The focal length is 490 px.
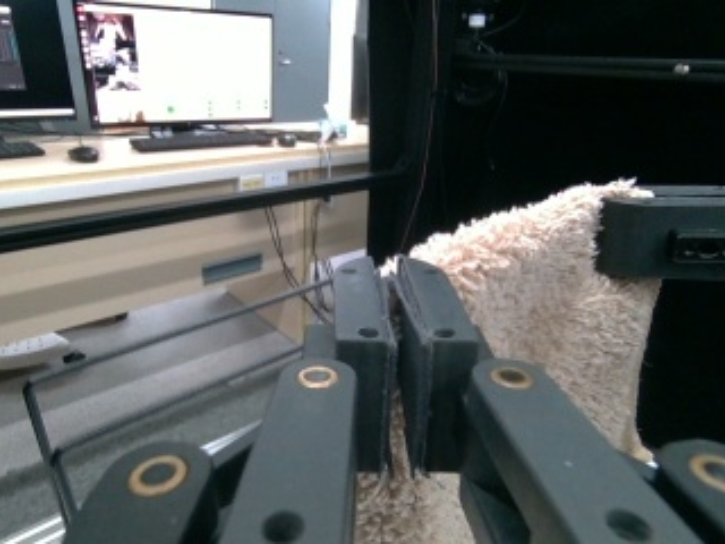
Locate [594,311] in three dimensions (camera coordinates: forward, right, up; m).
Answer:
(0.163, 0.075, -0.013)

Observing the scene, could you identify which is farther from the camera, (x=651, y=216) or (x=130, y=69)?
(x=130, y=69)

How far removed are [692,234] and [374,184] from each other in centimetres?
124.8

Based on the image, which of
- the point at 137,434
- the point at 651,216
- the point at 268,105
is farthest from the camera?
the point at 268,105

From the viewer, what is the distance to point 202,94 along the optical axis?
5.219 ft

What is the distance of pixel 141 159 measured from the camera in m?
1.305

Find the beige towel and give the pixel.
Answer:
(535, 295)

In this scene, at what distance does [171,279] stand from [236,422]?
1.531 feet

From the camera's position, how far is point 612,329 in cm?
16.3

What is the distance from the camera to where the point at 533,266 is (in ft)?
0.499

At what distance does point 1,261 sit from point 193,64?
82.7 centimetres

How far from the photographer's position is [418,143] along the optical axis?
1408 millimetres

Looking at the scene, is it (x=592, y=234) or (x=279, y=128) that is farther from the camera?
(x=279, y=128)

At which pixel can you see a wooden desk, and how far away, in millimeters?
(82, 180), 1133 millimeters

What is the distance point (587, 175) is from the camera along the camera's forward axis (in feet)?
4.173

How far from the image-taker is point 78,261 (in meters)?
1.233

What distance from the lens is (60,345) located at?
61.06 inches

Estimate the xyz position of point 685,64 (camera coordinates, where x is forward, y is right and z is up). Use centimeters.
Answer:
(98.8, 62.9, 40.5)

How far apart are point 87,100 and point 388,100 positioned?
2.898 feet
